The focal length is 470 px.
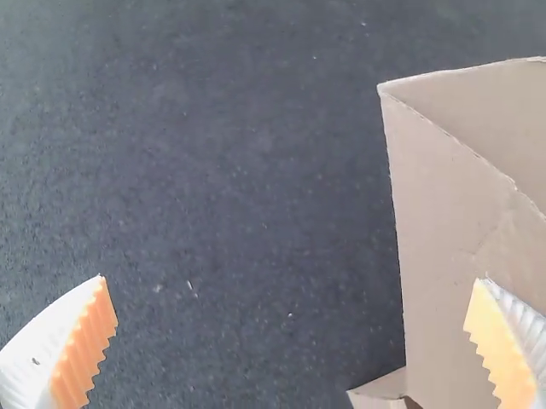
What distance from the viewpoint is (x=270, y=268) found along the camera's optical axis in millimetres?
282

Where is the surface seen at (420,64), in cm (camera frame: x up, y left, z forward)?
(12.1, -10.2, 35.3)

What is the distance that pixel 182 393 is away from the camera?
9.84 inches

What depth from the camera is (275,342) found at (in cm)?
26.7

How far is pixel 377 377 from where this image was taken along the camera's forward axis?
267mm

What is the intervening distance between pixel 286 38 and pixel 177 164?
134mm

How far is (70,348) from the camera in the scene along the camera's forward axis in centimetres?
9.5

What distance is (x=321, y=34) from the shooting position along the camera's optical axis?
1.153ft

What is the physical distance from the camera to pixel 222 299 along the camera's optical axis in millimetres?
272

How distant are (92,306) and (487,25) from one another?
41.9cm

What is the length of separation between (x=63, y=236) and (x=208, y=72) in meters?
0.16

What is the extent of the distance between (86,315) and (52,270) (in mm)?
185

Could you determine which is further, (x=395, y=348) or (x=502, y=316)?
(x=395, y=348)

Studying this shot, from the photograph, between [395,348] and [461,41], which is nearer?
[395,348]

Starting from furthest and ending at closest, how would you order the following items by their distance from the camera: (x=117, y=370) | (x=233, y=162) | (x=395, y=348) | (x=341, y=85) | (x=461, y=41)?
1. (x=461, y=41)
2. (x=341, y=85)
3. (x=233, y=162)
4. (x=395, y=348)
5. (x=117, y=370)

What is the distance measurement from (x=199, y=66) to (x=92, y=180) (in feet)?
0.38

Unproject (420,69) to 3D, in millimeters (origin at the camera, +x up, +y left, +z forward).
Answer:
(115, -101, 351)

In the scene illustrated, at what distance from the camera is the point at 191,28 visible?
34.0cm

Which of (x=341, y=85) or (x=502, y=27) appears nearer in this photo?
(x=341, y=85)

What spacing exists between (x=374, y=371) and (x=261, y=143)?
0.540 feet

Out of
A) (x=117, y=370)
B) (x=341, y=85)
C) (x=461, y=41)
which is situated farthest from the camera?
(x=461, y=41)

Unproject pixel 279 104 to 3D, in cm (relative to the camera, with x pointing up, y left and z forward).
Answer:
(7.6, 1.0, 32.3)

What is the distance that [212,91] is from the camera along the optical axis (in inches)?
12.62
